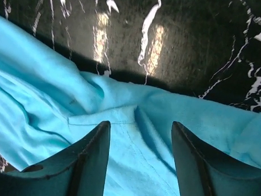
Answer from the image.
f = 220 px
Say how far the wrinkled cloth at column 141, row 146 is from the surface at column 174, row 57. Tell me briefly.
Best guess: 71 mm.
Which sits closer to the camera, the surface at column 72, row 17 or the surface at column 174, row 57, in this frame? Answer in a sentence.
It looks like the surface at column 174, row 57 is nearer.
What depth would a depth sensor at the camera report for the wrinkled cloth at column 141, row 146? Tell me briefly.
About 167 mm from the camera.
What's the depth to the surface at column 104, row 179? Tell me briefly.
126 mm from the camera.
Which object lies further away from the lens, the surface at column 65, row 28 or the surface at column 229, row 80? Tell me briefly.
The surface at column 65, row 28.
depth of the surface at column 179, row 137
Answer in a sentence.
It's roughly 120 mm from the lens.
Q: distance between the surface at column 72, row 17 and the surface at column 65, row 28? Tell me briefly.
approx 15 mm
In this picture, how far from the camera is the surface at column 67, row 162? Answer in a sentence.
Its depth is about 81 mm.
